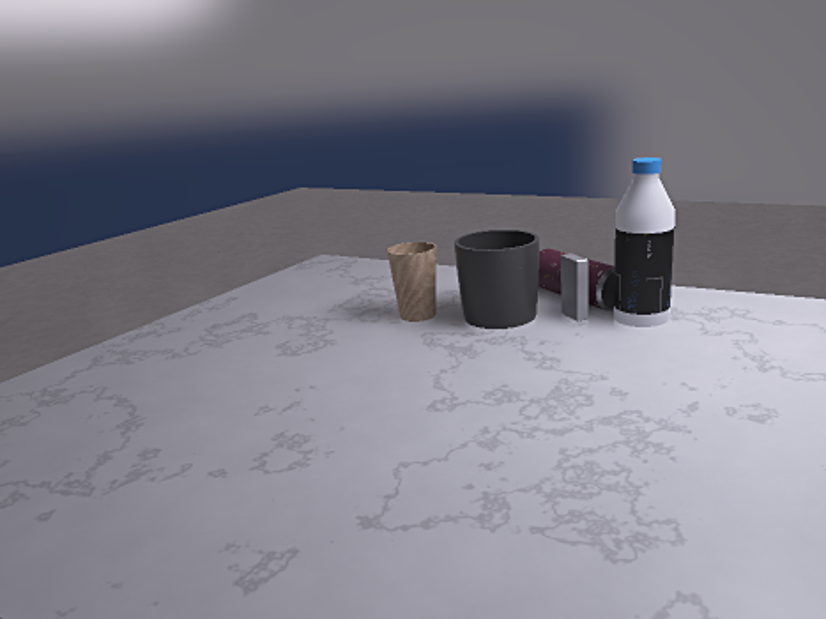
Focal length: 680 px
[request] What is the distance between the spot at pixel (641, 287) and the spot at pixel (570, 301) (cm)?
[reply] 9
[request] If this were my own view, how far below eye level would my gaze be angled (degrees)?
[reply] 19
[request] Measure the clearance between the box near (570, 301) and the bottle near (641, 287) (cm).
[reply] 3
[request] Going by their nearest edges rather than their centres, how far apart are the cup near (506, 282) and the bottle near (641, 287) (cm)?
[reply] 9
